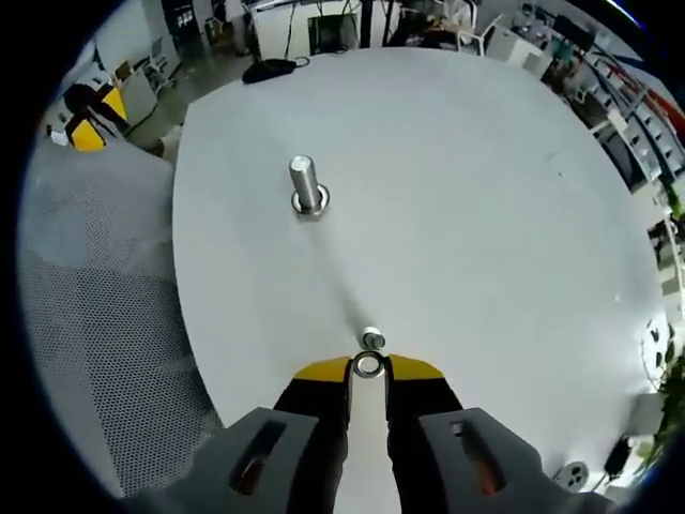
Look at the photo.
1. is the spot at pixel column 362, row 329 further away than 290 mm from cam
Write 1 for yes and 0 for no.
0
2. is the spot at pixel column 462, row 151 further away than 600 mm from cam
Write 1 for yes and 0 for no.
0
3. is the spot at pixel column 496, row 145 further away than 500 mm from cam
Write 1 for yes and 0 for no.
0
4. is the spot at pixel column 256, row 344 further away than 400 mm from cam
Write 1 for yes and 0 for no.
0
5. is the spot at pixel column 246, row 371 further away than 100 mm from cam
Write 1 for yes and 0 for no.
1
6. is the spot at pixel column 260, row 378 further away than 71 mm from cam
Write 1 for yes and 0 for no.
1
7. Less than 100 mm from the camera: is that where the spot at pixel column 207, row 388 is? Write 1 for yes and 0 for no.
0
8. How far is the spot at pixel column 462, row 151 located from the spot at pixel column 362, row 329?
The spot at pixel column 462, row 151 and the spot at pixel column 362, row 329 sit about 261 mm from each other.
